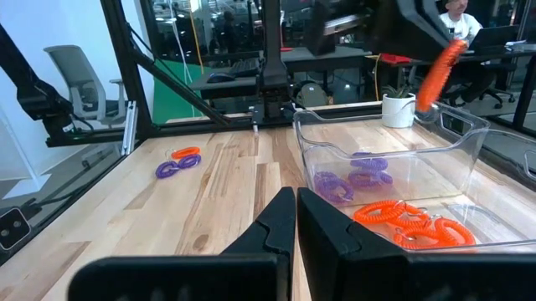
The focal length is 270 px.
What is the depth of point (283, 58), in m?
1.229
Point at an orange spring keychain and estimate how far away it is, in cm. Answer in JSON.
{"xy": [450, 51], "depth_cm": 23.4}
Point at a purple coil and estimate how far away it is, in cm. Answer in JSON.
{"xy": [168, 168], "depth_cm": 55.7}
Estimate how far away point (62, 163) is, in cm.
268.2
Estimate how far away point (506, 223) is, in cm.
33.7
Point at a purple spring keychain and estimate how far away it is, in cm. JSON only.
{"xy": [328, 181], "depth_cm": 37.9}
